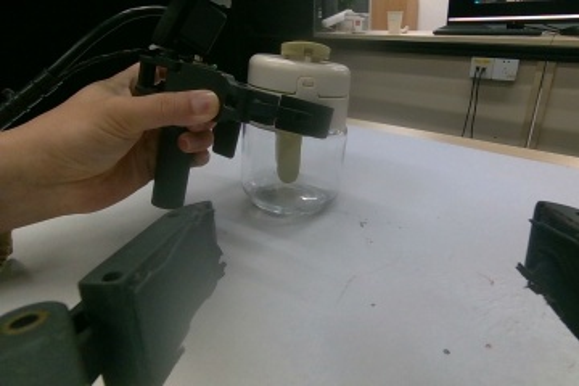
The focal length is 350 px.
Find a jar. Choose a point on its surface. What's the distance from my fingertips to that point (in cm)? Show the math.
Where the fingertips would meet: pixel (368, 213), depth ≈ 11.2 cm
Jar: pixel (291, 163), depth ≈ 26.0 cm
Forward = object depth − fingertip depth = 26.0 − 11.2 = 14.8 cm
Right of the fingertips ≈ -4.5 cm
Down from the fingertips ≈ -2.8 cm
Straight-line distance = √(forward² + right² + down²) = √(14.8² + (-4.5)² + (-2.8)²) = 15.7 cm
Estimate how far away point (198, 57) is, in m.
0.236
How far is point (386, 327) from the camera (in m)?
0.186
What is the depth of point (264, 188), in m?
0.271
